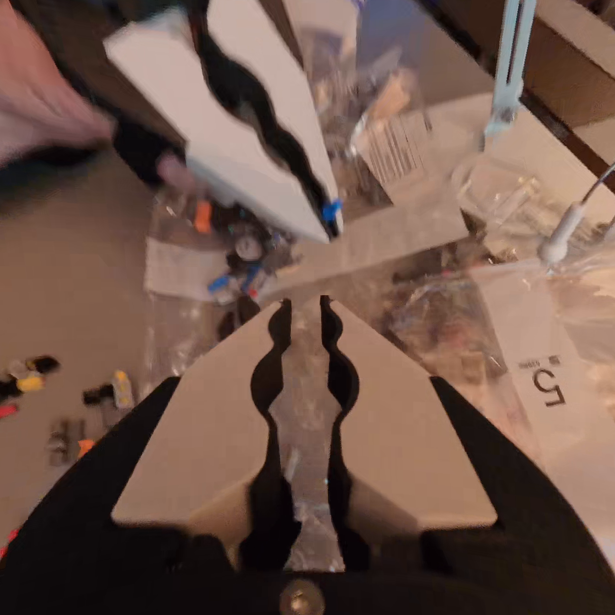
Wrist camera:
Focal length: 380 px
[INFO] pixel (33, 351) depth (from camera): 0.234 m
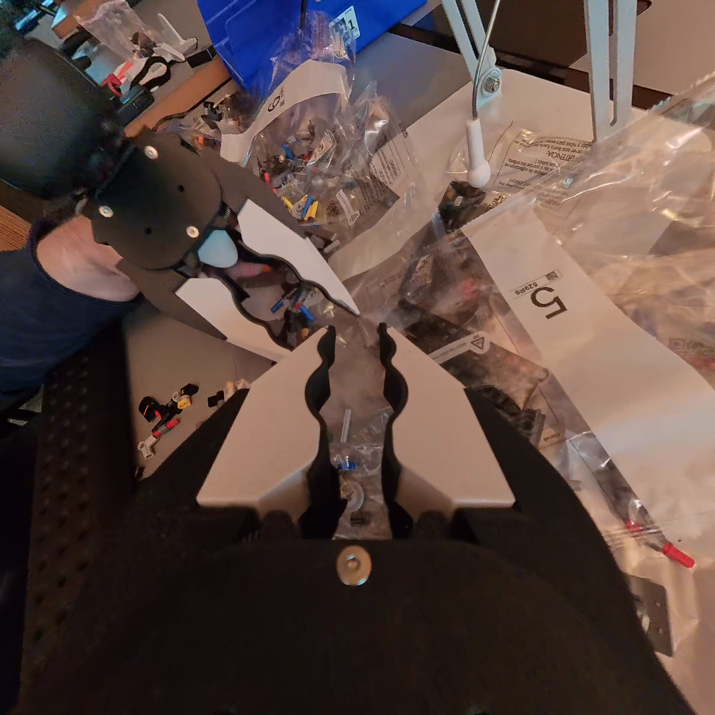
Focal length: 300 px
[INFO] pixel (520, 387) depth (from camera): 0.159 m
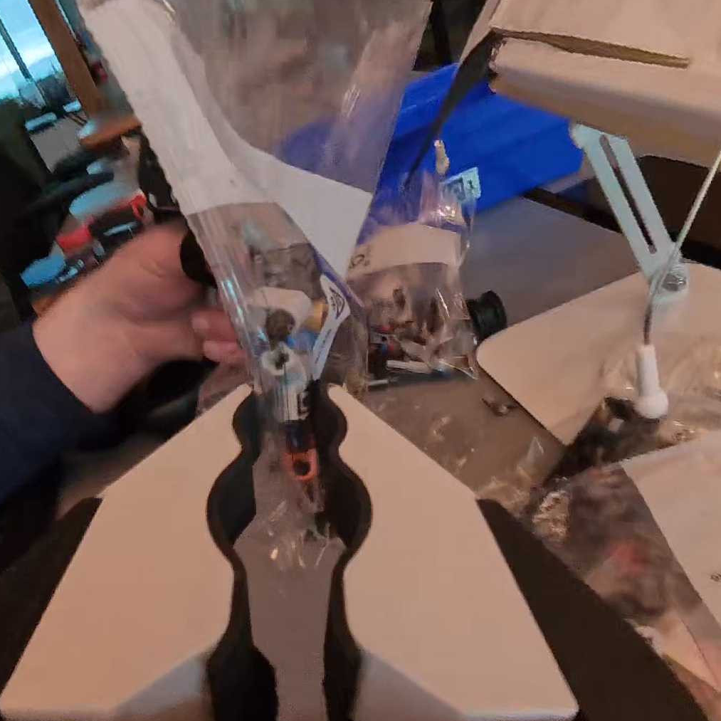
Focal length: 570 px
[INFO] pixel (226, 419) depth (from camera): 0.111 m
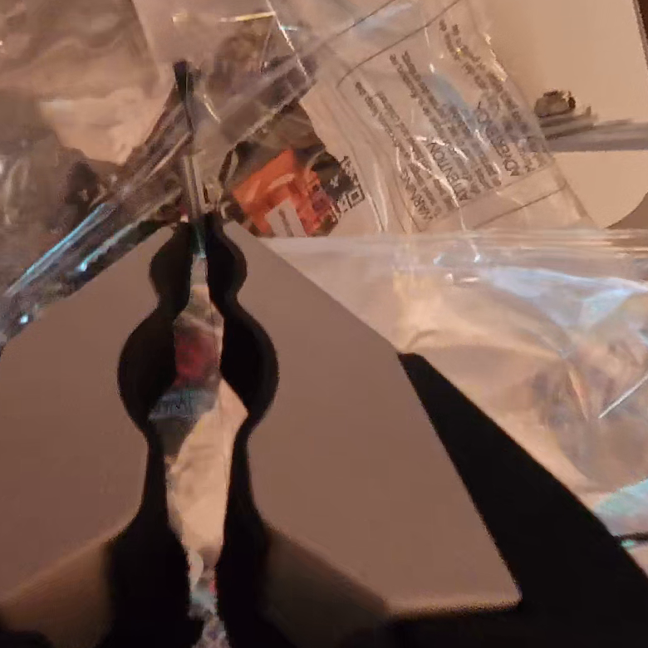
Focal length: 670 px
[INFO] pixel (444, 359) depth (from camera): 0.197 m
